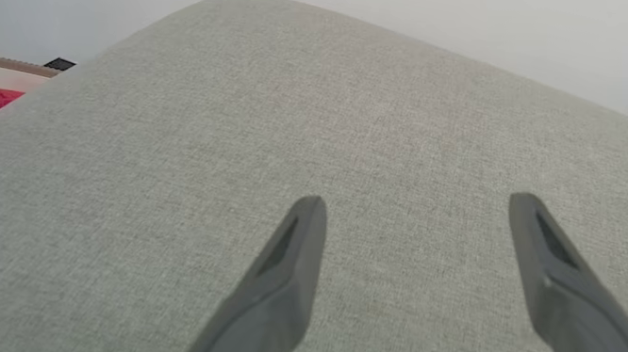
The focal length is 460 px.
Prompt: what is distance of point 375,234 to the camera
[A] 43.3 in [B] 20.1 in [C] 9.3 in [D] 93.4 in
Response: [C] 9.3 in

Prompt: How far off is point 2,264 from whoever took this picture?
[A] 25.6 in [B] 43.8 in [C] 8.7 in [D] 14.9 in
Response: [C] 8.7 in

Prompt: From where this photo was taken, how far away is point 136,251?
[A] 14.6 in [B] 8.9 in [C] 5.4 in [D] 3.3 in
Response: [B] 8.9 in

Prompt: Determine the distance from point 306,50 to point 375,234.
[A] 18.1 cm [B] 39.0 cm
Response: [A] 18.1 cm

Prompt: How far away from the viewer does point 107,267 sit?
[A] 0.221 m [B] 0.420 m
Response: [A] 0.221 m

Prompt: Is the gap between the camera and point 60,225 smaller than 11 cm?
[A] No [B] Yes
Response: [A] No

